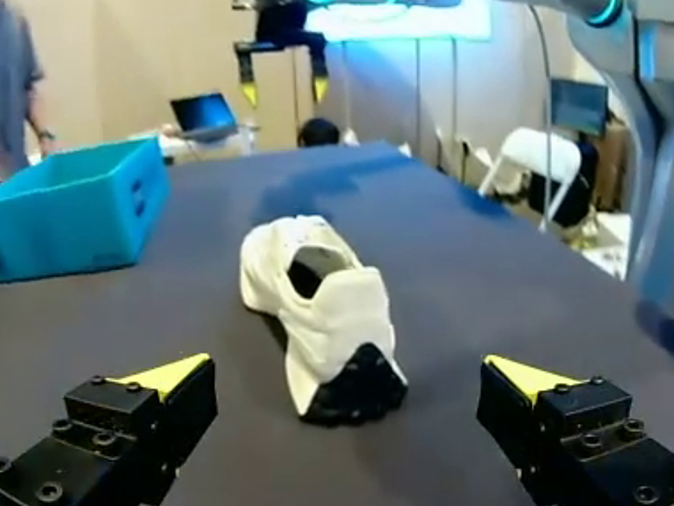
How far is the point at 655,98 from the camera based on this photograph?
455 mm

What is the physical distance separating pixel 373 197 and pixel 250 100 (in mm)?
330

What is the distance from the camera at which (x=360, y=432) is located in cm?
26.5

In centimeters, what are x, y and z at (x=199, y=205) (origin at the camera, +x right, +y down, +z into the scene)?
(-28.2, -9.4, 72.8)

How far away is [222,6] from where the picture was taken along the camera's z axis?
1971 mm

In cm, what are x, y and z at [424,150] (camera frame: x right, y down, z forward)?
(58.4, -68.0, 238.6)

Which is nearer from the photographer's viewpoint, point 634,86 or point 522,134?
point 634,86

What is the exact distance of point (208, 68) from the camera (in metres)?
2.164

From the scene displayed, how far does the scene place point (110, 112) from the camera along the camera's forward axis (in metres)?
2.248

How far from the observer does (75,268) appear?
1.567 ft

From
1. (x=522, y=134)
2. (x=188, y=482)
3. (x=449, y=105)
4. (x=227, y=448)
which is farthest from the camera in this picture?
(x=449, y=105)

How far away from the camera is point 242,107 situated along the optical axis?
90.75 inches

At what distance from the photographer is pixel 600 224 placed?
184.7cm

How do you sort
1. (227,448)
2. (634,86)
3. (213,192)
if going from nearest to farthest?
(227,448)
(634,86)
(213,192)

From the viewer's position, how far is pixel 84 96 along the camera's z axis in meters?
2.082

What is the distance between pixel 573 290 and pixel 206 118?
1.993m

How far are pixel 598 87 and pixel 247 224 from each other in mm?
2361

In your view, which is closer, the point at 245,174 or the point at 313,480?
the point at 313,480

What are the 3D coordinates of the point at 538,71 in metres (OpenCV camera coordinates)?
(1.455, -1.281, 2.195)

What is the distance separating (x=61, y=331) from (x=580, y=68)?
11.251 ft

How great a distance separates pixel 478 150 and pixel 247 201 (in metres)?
2.172

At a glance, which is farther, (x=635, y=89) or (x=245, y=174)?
(x=245, y=174)

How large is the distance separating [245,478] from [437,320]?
248mm
